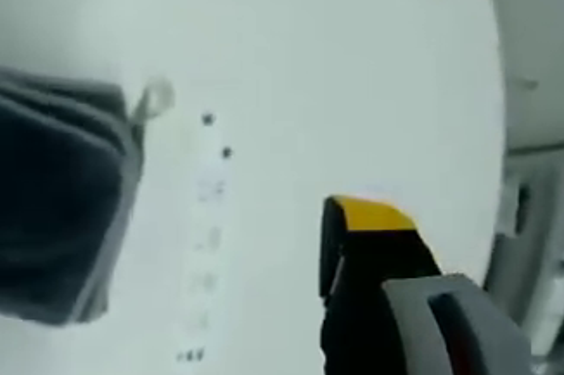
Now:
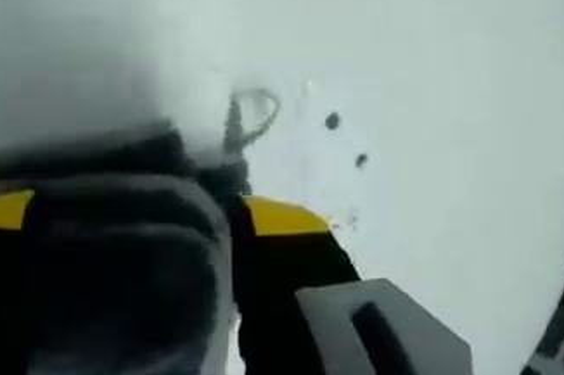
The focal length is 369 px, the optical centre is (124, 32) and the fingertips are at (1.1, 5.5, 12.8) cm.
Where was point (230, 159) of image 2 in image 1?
[139, 123]
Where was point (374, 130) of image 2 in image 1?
[251, 139]
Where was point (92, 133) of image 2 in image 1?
[46, 81]
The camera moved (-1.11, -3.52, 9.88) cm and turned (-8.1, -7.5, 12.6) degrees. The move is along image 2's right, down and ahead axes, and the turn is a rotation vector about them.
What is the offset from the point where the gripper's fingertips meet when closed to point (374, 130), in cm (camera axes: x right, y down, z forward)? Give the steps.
Match in image 1: (251, 139)
Lens distortion: too large to triangulate
Depth by eye ≈ 17.8 cm
Right of the camera ≈ 14.9 cm
Down from the camera ≈ 5.9 cm
From the fingertips = (right, down, depth) - fingertips = (14.9, 5.9, 17.8) - (1.1, 5.5, 12.8) = (13.8, 0.4, 5.0) cm
Between the fingers? no
